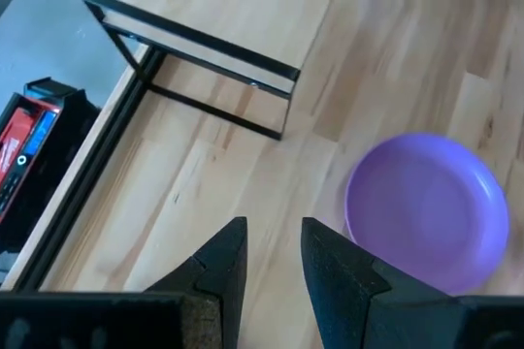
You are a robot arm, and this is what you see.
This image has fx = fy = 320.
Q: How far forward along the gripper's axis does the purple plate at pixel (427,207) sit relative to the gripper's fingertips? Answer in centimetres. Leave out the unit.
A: 26.9
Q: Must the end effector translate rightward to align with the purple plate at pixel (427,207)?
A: Yes
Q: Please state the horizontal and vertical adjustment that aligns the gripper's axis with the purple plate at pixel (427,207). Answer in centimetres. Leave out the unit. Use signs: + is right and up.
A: [21.8, -11.9]
